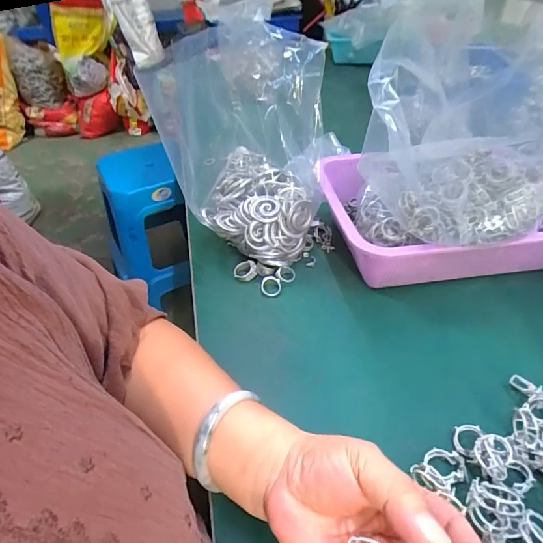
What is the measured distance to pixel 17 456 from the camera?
0.510 feet

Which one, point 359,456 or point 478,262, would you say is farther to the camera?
point 478,262

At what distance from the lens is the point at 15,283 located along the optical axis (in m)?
0.178

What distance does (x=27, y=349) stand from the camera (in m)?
0.178

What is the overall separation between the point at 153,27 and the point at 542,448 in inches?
96.02

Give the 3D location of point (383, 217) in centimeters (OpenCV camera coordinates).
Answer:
(12.7, -6.1, 45.7)

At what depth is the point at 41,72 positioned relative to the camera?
2.258 m

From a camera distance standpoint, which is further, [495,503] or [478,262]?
[478,262]

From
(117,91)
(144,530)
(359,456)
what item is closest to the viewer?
(144,530)

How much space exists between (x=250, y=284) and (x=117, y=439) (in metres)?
0.297

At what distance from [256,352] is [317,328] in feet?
0.233

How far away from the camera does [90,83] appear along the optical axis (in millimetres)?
2229

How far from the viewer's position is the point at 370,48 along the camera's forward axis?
1.093 m

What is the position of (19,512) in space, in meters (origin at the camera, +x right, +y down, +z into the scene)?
(-0.092, 0.088, 0.147)

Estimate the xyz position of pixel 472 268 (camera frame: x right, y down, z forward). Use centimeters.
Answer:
(23.6, -0.3, 47.2)

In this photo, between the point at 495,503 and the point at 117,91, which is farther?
the point at 117,91

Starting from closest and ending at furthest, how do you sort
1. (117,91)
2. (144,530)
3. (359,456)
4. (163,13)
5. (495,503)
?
(144,530) < (359,456) < (495,503) < (163,13) < (117,91)

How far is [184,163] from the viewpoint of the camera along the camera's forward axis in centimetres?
50.8

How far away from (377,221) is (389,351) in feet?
0.486

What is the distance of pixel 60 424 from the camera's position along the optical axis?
0.576 feet

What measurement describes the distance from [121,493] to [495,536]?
251 mm

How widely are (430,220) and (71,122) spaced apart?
2.626 metres

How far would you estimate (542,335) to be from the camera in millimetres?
431
